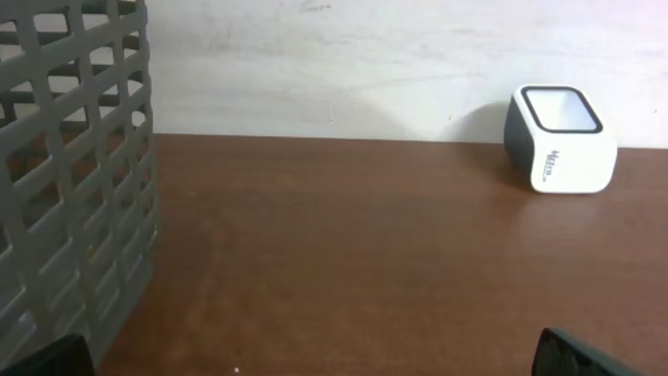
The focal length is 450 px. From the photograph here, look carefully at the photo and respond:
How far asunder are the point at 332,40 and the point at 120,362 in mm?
440

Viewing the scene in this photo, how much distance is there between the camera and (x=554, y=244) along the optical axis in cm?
42.5

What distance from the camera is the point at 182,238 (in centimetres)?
41.8

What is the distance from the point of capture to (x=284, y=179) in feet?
1.73

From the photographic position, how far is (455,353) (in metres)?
0.31

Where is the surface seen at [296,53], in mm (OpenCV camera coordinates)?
(-49, -176, 585)

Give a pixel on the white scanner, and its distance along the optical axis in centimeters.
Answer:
(559, 142), 48.5 centimeters

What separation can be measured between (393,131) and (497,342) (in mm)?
367

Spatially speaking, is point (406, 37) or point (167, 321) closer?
point (167, 321)

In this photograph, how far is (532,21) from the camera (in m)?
0.55

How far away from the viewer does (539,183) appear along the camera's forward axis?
50.0cm

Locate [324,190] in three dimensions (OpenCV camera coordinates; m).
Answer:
(-0.012, 0.003, 0.505)

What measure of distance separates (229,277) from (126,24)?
0.690ft

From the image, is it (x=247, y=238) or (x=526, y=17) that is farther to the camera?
(x=526, y=17)

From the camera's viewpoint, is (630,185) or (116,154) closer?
(116,154)

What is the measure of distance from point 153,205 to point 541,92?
45.7 centimetres

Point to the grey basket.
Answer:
[13, 156]

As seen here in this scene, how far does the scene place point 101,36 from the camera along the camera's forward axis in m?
0.23

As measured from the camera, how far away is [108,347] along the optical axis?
294mm
